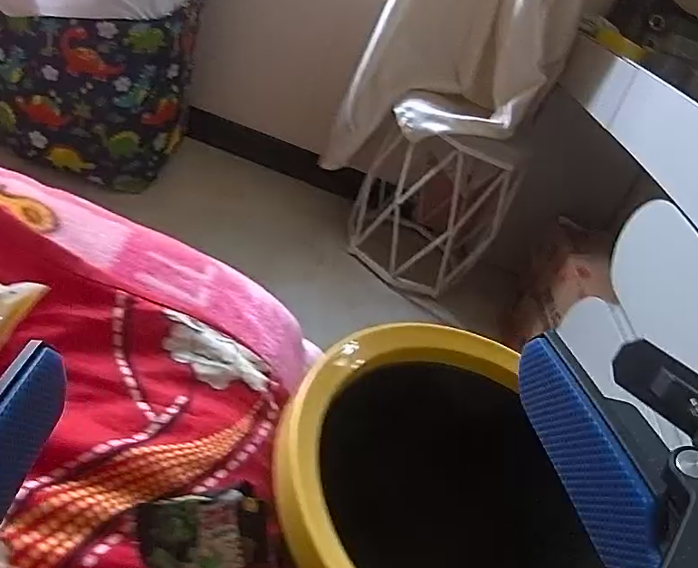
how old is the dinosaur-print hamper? Can't tell its age from the photo.
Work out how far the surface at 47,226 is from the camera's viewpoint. Approx. 352 mm
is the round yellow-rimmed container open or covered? open at the top
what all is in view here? A yellow-rimmed container, red and pink patterned fabric, a dinosaur-print hamper, a white wire-frame stand with pale cloth over it, and blue gripper fingers.
